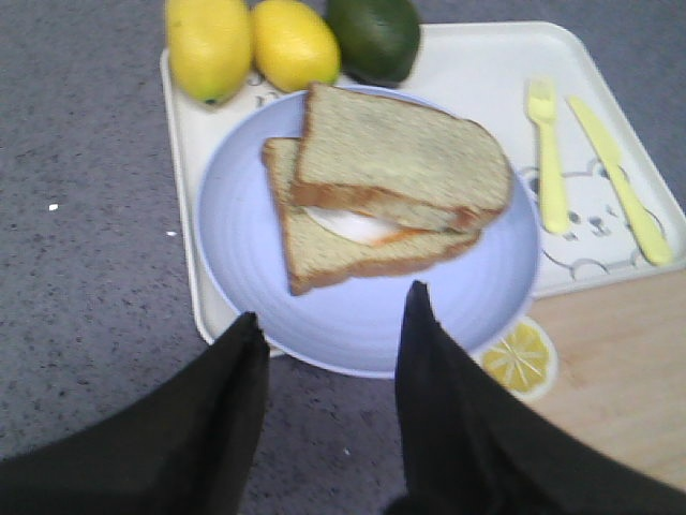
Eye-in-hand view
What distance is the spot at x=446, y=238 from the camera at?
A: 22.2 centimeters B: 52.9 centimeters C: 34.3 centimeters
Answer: C
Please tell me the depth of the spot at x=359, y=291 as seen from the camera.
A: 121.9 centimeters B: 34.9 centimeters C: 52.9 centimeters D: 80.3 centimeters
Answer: B
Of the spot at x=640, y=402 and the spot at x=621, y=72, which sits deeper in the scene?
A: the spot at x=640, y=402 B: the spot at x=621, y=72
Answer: B
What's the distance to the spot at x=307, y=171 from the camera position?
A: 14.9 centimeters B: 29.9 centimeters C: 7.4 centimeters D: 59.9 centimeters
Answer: B
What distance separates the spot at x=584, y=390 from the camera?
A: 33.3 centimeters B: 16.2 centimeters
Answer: A
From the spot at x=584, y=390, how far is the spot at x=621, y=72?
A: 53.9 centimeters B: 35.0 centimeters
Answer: B
